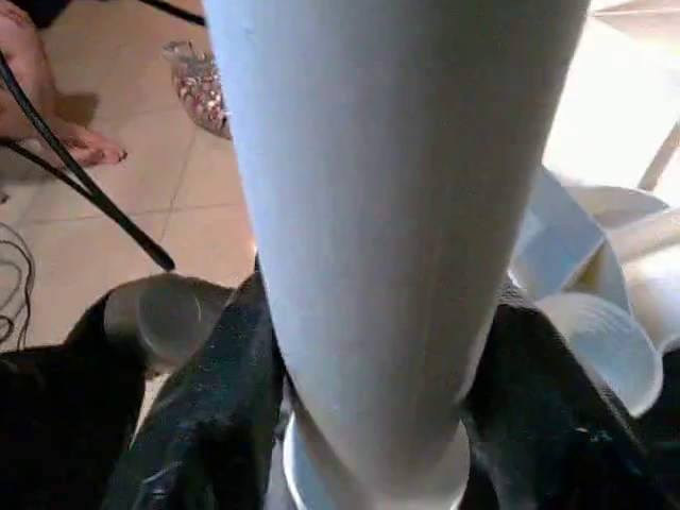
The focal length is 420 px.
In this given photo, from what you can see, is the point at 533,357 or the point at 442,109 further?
the point at 533,357

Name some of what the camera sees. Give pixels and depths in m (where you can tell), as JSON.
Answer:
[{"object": "socket", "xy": [607, 345]}, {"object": "leg", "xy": [394, 214], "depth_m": 0.048}]

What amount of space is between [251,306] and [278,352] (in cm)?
1.1

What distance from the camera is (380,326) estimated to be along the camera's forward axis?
2.38 inches

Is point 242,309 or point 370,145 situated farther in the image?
point 242,309

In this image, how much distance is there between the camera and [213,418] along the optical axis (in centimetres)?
6.1

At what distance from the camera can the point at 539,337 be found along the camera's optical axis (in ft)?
0.244

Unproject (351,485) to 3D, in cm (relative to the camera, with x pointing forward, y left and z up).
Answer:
(9.3, -0.3, -5.1)

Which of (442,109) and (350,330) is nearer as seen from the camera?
(442,109)

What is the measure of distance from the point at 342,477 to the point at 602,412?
5.5 centimetres

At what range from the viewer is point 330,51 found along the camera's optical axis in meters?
0.038

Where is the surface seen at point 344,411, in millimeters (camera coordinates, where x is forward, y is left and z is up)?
(76, -1, -28)

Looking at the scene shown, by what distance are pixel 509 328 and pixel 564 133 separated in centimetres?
22.5

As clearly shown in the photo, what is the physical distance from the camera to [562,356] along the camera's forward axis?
70 millimetres

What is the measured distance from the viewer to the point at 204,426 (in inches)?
2.36

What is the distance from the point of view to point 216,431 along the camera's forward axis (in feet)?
0.198

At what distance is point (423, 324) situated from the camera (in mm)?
61
